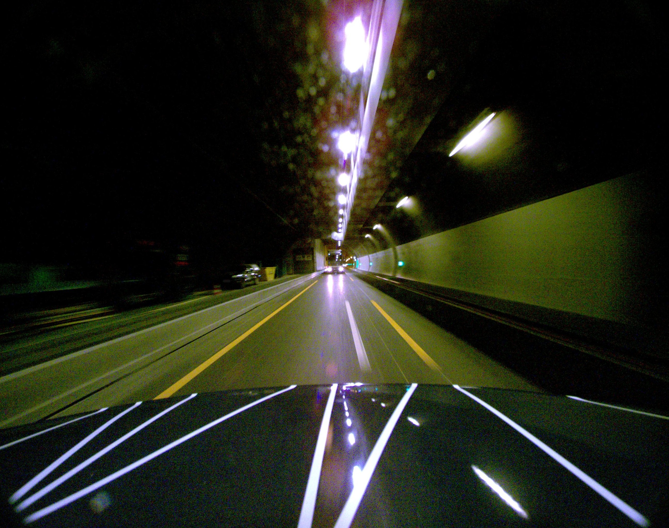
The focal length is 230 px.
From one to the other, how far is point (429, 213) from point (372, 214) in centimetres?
903

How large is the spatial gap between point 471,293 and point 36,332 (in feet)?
47.5

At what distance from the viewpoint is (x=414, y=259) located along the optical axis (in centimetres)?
1825

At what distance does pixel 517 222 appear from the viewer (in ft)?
24.9

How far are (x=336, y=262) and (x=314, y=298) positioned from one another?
2739 cm

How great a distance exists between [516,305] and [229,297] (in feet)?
42.6

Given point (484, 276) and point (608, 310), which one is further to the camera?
point (484, 276)

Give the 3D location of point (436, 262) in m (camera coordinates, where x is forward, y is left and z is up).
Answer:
(14.13, -6.07, 0.24)

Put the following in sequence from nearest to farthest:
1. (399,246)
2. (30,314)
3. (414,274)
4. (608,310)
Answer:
(608,310)
(30,314)
(414,274)
(399,246)

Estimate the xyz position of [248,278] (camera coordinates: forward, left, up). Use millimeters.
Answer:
(18040, 6731, -871)

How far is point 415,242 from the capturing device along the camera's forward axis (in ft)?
56.9

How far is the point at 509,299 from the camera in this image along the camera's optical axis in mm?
7857

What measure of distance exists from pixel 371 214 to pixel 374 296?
12.2 meters

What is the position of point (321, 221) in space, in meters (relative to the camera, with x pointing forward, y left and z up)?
(35.63, 2.22, 6.79)

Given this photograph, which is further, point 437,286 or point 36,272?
point 437,286

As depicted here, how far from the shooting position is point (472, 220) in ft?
32.1

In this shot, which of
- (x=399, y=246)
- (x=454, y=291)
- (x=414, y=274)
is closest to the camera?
(x=454, y=291)

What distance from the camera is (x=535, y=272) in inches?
279

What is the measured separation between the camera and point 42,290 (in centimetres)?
654

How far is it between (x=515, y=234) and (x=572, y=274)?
2.22 m

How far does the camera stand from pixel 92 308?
7906 millimetres

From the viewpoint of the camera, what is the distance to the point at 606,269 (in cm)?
521

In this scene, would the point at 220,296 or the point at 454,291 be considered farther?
the point at 220,296
